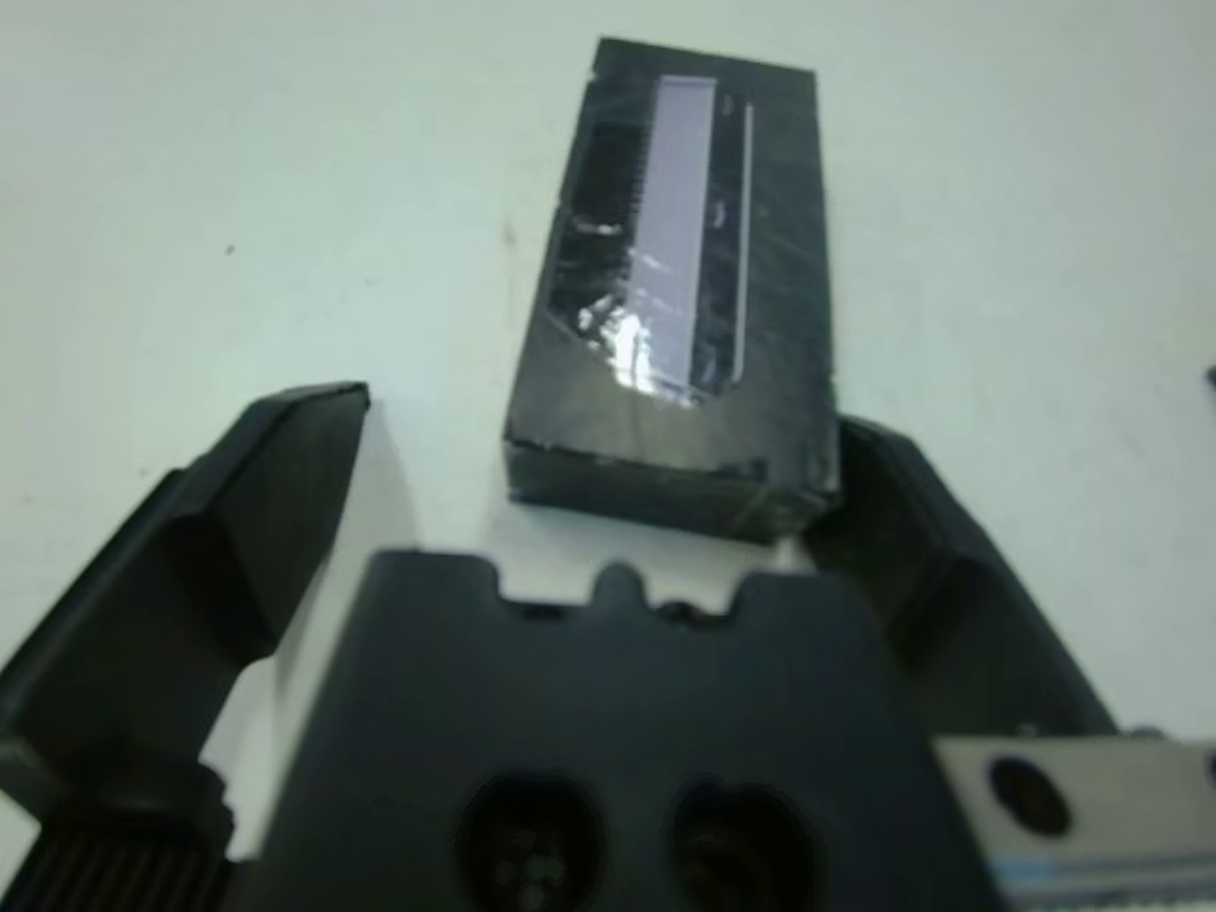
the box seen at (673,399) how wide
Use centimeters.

5.6

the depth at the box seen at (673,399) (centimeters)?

9.9

